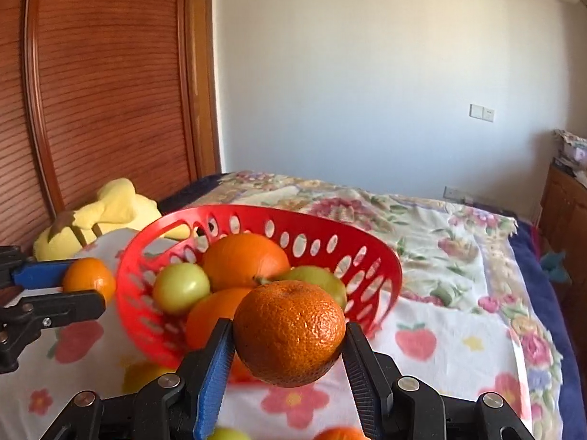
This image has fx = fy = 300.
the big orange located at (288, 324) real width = 41 millimetres
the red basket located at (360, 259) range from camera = 285 millimetres
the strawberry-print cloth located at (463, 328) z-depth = 284 millimetres
